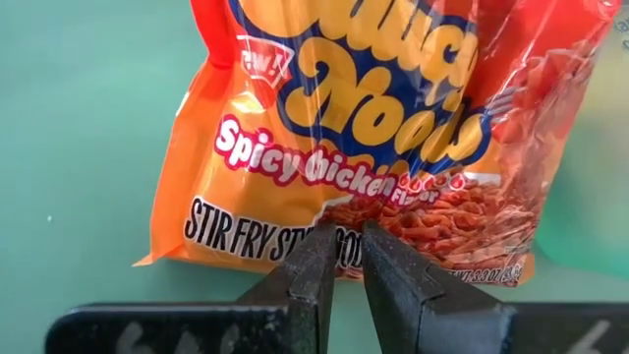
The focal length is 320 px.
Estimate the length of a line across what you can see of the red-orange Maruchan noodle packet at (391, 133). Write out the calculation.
Real size ≈ 11.8 cm
Opposite edges: (174, 123), (564, 142)
Size in the image = sqrt((564 - 174)^2 + (142 - 123)^2) = 390 px
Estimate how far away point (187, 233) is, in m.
0.088
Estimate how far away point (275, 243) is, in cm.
9.2
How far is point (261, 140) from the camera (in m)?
0.082
